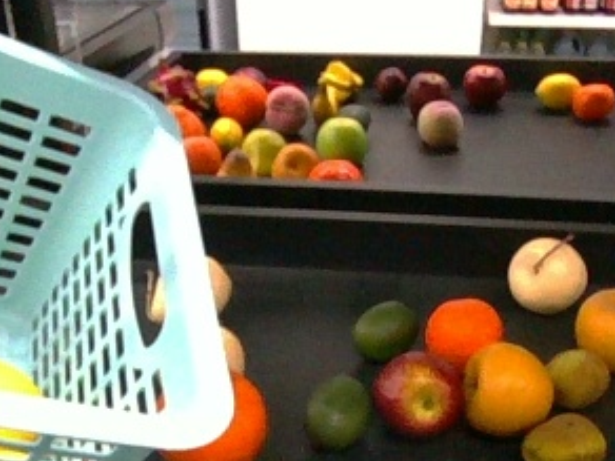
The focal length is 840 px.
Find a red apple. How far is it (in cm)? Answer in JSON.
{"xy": [420, 386], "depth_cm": 77.8}
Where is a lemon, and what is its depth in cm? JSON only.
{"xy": [554, 91], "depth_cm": 193.6}
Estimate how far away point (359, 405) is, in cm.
78.7
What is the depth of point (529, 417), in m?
0.780
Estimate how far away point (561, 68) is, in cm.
209.5
